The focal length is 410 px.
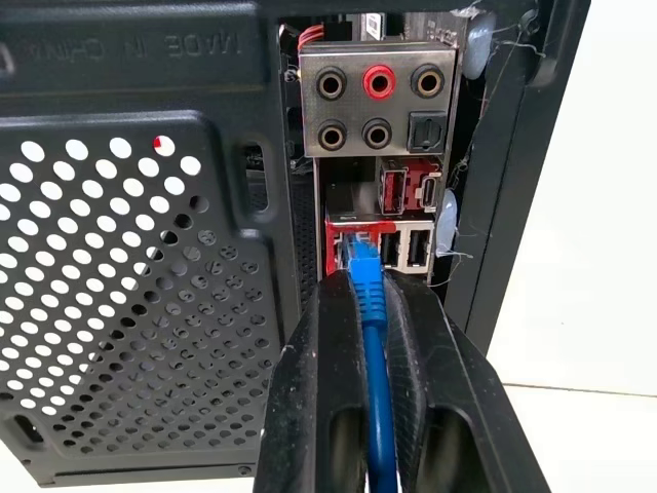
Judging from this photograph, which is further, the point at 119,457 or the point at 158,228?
the point at 119,457

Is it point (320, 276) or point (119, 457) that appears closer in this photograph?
point (320, 276)

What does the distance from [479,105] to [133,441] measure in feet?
0.583

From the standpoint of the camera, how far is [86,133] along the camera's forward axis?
97 millimetres

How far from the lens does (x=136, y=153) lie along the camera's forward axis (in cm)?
10.1

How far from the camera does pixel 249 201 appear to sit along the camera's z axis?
11.1 cm

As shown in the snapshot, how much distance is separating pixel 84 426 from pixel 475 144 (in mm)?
176

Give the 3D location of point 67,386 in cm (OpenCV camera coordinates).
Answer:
(-9.4, 5.1, 14.7)

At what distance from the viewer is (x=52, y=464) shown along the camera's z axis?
0.172 metres

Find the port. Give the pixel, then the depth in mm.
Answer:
[348,241], 120 mm

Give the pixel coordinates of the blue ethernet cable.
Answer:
[372,339]

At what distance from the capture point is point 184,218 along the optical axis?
0.378 feet

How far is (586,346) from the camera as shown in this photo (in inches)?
9.04

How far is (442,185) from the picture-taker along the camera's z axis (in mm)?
112

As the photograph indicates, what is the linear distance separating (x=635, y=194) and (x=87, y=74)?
0.221 meters

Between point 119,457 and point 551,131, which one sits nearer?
point 551,131

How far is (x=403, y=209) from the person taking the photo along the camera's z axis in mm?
117

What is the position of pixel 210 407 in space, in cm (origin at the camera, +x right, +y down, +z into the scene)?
(-4.4, 6.2, 15.7)

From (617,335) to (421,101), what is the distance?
0.696ft
